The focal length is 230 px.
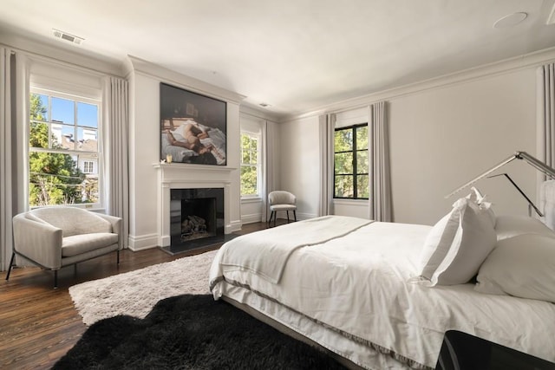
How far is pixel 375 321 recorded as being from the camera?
1.13 metres

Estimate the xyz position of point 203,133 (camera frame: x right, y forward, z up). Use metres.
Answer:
(-1.38, 4.33, 0.97)

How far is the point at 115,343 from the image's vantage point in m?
1.47

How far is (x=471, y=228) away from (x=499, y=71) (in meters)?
4.01

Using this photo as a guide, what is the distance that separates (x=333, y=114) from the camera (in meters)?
5.47

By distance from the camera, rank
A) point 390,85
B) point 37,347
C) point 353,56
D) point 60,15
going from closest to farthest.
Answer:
point 37,347 < point 60,15 < point 353,56 < point 390,85

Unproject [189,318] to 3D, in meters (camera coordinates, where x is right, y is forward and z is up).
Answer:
(-0.65, 1.72, -0.99)

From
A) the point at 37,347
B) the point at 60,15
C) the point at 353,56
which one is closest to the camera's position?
the point at 37,347

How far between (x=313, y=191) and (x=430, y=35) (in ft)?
12.2

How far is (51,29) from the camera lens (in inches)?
109

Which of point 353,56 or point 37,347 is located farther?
point 353,56

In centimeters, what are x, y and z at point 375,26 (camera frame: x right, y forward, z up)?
(115, 272, 185)

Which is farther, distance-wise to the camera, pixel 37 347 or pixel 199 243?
pixel 199 243

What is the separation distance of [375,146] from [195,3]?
151 inches

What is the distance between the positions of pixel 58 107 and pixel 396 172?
18.4ft

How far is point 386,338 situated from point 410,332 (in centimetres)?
11

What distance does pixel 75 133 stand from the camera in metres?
3.39

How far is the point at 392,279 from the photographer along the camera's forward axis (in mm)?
1164

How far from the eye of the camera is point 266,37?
2930 millimetres

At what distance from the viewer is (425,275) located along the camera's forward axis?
114 centimetres

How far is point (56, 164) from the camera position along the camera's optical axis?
325cm

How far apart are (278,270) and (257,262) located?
18 cm

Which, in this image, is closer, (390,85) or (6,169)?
(6,169)
